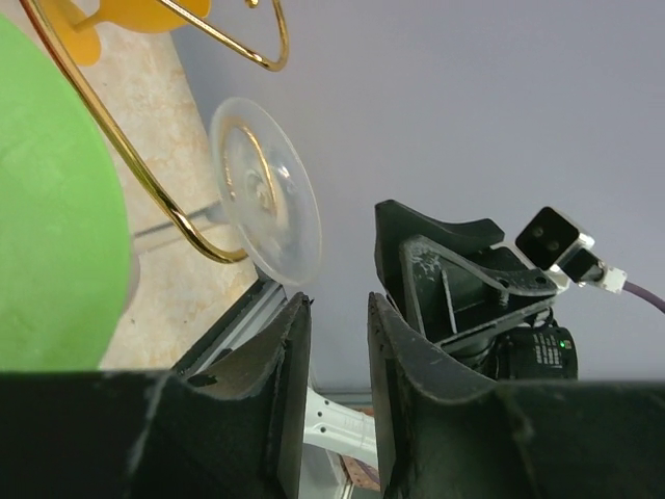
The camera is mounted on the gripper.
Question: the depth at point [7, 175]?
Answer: 2.6 inches.

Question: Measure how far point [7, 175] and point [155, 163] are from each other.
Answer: 21.1 inches.

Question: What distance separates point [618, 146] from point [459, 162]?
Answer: 8.4 inches.

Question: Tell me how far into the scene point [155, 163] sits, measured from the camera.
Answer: 21.8 inches.

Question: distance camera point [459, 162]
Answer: 24.8 inches.

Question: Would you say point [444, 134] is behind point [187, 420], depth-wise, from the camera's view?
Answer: Yes.

